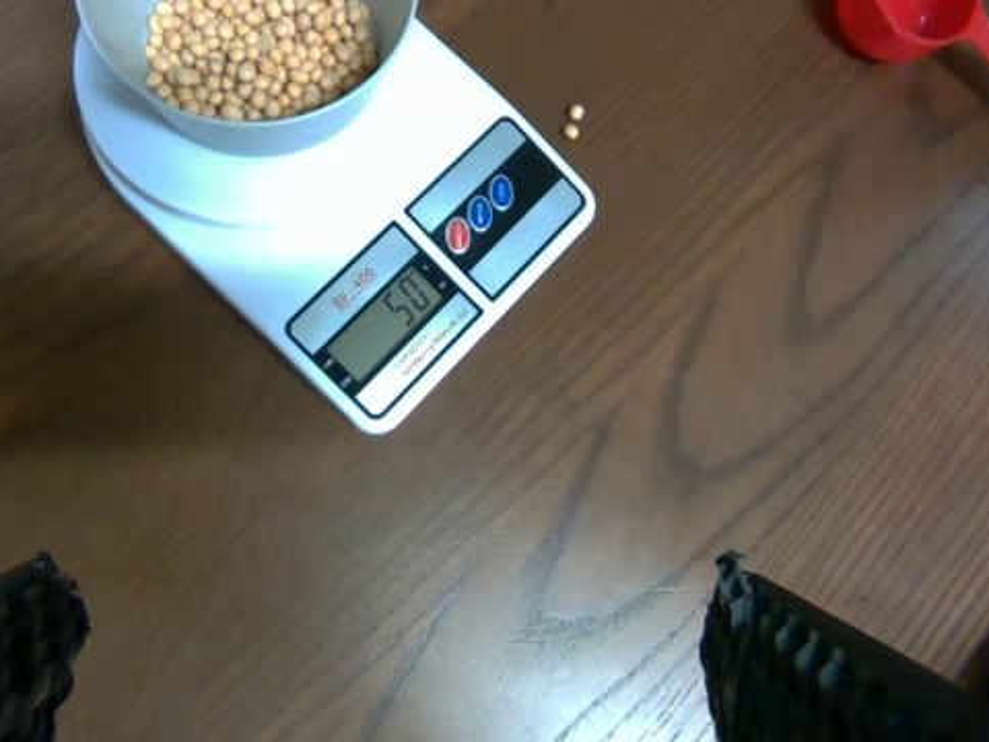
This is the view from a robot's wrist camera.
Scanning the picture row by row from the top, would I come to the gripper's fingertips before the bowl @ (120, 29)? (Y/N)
N.
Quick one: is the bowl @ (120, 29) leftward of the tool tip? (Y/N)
Y.
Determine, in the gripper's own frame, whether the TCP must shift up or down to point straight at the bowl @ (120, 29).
Up.
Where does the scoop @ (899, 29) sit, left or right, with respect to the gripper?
Right.
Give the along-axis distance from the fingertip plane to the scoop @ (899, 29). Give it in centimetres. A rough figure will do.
30 cm.
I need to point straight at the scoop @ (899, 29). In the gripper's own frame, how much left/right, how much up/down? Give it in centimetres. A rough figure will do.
Right 25 cm / up 8 cm.
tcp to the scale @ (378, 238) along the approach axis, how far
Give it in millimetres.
210 mm.
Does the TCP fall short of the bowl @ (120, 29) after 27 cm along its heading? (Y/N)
N.
